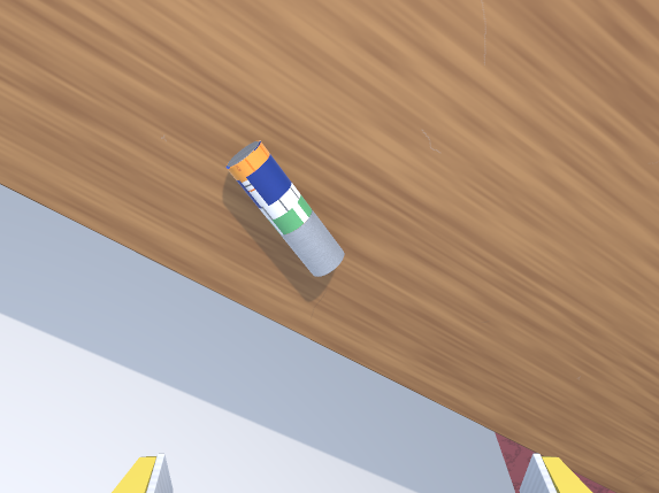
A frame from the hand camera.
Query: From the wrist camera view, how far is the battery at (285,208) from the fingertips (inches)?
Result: 4.8 inches
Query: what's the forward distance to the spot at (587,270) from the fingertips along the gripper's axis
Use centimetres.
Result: 13.5 centimetres
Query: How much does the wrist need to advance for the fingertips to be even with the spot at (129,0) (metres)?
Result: 0.140 metres
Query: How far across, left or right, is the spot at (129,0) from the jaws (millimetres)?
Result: left: 76 millimetres
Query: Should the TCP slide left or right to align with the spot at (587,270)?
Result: right
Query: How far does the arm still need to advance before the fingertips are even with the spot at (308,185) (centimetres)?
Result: 13.8 centimetres
